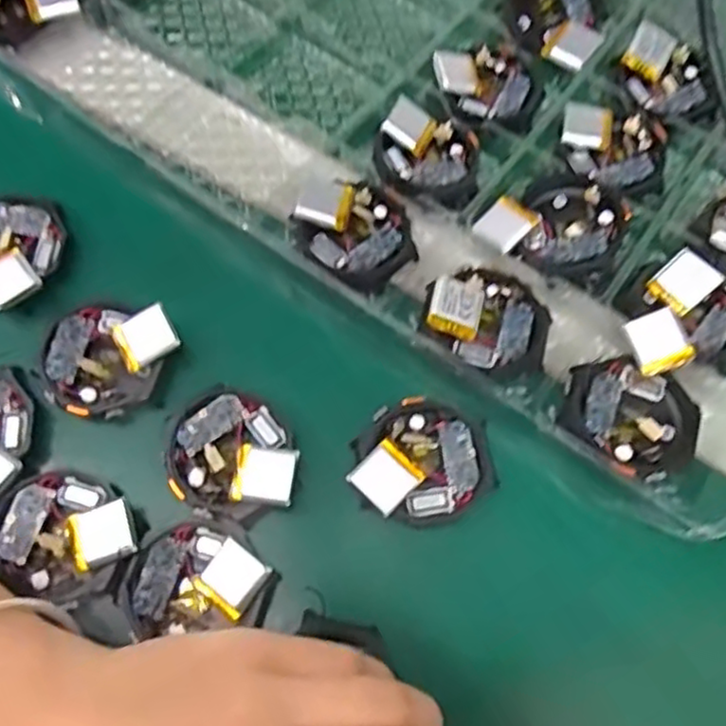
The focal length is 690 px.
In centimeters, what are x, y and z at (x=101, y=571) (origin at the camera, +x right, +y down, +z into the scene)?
(-9.4, 7.6, 25.1)

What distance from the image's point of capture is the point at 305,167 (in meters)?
0.319

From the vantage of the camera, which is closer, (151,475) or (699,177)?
(151,475)

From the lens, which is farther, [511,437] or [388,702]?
[511,437]

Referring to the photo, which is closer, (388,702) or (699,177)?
(388,702)

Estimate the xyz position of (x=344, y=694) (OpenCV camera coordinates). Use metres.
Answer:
(-0.005, 0.098, 0.205)

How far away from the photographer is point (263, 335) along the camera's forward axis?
30.0 cm

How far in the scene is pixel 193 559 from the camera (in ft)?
0.850

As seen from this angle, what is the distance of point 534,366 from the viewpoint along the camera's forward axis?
0.285 metres

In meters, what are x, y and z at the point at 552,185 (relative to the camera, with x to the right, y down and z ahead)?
(0.088, -0.083, 0.324)

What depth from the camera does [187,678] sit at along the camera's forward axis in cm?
20.6

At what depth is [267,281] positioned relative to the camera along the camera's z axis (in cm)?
30.1

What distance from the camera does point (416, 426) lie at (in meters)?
0.280

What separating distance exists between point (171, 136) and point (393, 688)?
255 millimetres

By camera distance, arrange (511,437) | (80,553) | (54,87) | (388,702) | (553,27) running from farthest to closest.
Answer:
(553,27) > (54,87) > (511,437) > (80,553) > (388,702)

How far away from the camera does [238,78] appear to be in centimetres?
34.6

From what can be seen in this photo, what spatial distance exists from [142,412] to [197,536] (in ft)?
0.186

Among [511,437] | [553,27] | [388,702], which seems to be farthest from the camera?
[553,27]

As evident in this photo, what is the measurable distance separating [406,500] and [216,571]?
0.075 metres

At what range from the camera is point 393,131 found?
0.323 meters

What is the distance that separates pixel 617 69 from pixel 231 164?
203 mm

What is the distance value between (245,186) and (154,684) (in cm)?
21.2

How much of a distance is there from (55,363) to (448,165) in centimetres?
19.4
